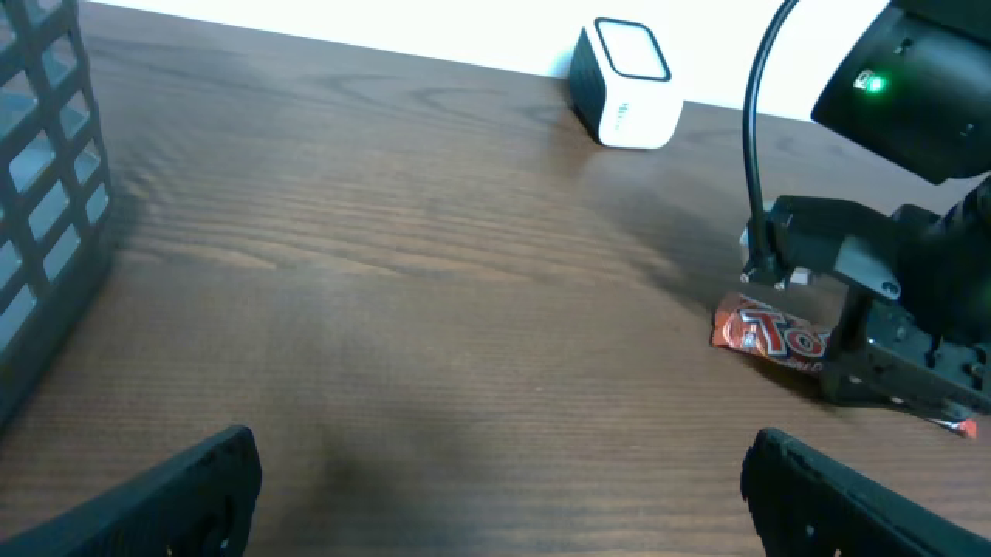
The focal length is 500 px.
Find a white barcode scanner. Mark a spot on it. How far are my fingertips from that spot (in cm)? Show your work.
Where the fingertips would meet: at (494, 457), depth ≈ 9.5 cm
White barcode scanner: at (627, 99), depth ≈ 46.8 cm
Ahead = object depth - fingertip depth = 46.8 - 9.5 = 37.3 cm
Right of the fingertips ≈ 12.1 cm
Down from the fingertips ≈ -20.2 cm
Distance = sqrt(ahead^2 + right^2 + down^2) = sqrt(37.3^2 + 12.1^2 + (-20.2)^2) = 44.1 cm
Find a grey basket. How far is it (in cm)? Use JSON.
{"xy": [53, 153], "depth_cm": 19.5}
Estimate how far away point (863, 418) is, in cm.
31.8
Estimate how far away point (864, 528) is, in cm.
6.3
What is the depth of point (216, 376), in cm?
24.4
